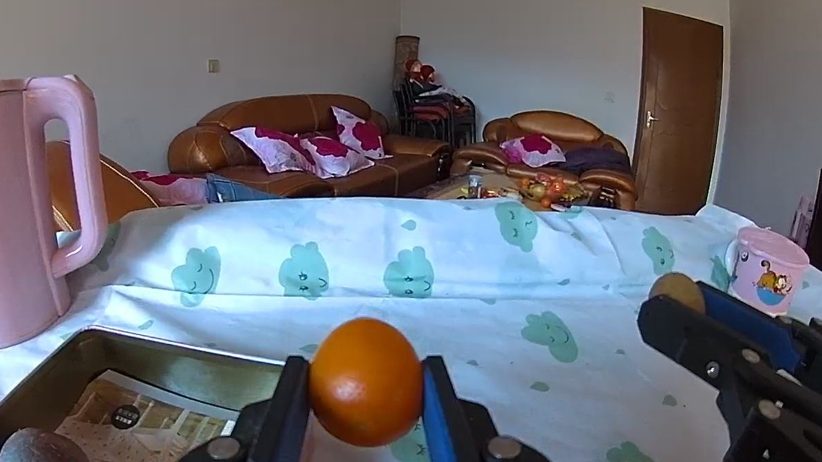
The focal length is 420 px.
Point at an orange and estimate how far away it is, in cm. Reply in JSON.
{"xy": [366, 370], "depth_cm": 10.7}
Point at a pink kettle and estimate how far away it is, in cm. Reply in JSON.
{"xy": [18, 252], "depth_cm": 25.5}
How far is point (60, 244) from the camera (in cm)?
31.1
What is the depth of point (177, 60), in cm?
216.2
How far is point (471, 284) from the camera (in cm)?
36.8
